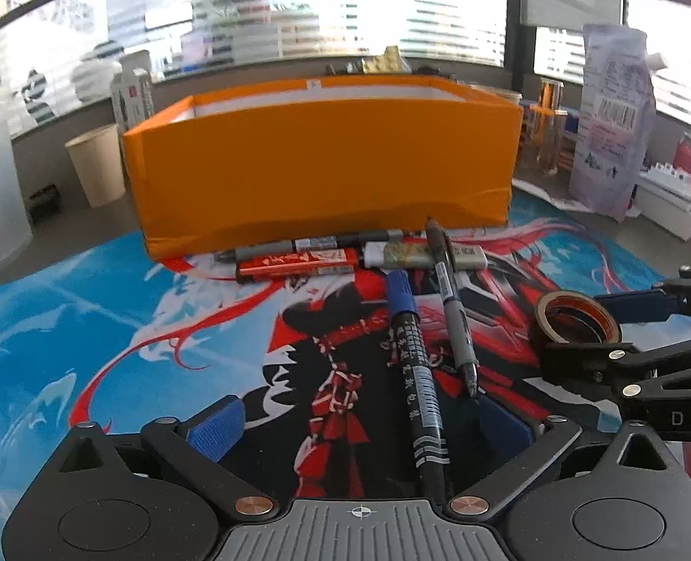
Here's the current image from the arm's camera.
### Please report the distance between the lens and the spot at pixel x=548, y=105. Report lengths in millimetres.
366 millimetres

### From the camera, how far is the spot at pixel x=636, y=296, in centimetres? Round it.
16 centimetres

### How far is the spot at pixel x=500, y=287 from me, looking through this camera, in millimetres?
219 millimetres

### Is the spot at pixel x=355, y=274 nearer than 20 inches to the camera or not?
Yep

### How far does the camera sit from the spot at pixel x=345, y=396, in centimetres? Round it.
16 centimetres

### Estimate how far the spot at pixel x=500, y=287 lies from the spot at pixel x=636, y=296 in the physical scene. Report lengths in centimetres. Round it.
9 centimetres

